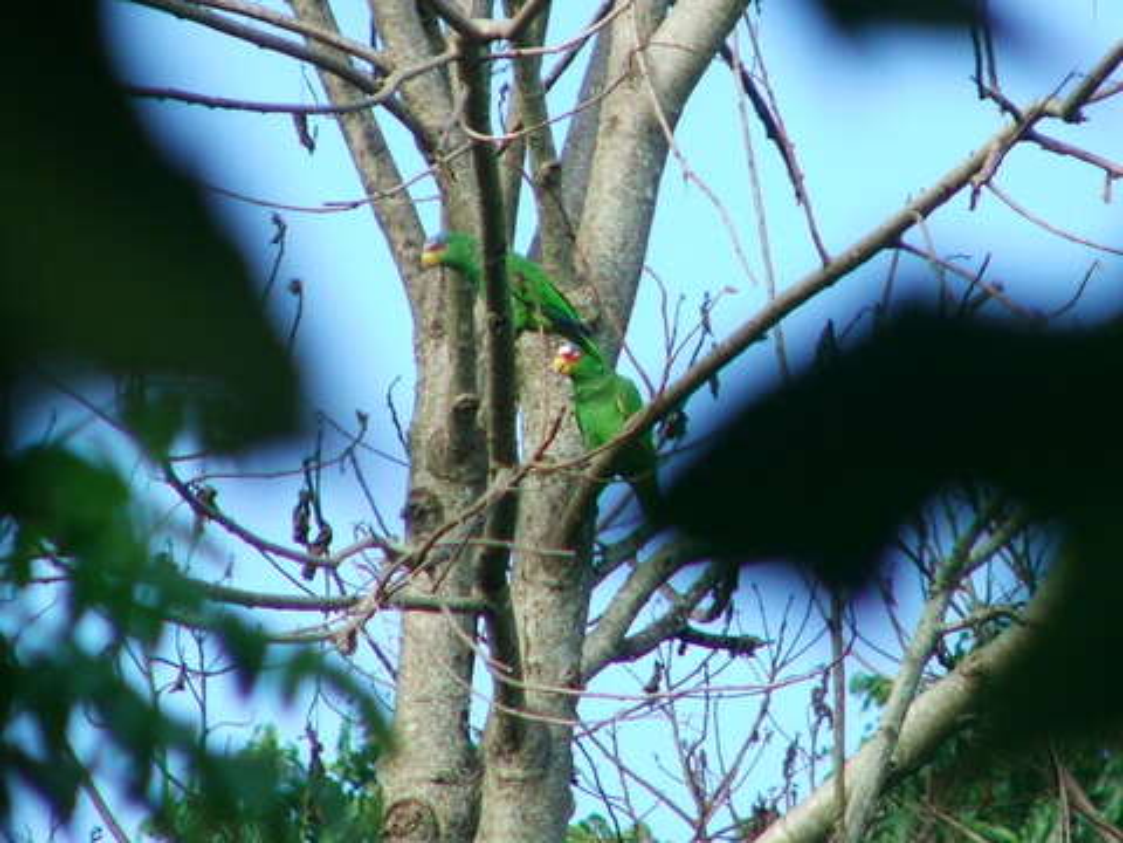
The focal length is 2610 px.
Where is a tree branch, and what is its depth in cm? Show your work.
Location: (791, 305)
Endpoints: (557, 521), (1039, 104)
Size in the image = √((1039 − 557)² + (521 − 104)²) = 637 px
True size ≈ 90.0 cm
Distance = focal length × true size ÷ size in the image = 2610 × 90.0 ÷ 637 = 368.8 cm
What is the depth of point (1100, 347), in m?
2.02
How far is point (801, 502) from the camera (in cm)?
207.3
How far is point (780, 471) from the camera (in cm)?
207.1
